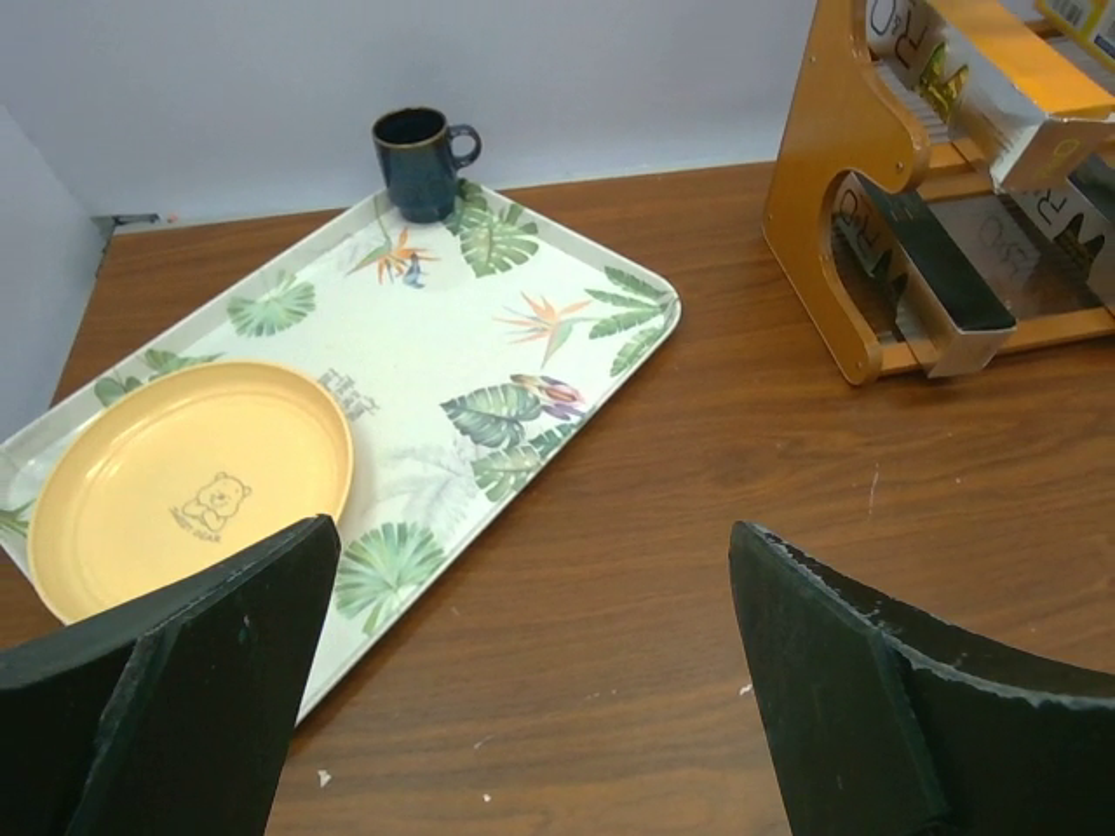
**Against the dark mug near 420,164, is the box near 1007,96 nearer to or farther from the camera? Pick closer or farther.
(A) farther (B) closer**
B

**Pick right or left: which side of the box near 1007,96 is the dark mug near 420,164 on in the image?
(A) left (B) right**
A

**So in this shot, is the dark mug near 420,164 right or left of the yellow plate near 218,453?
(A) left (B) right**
B

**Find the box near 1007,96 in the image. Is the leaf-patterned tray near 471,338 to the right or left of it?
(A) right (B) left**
B

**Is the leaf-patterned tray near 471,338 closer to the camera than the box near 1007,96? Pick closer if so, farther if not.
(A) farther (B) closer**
A

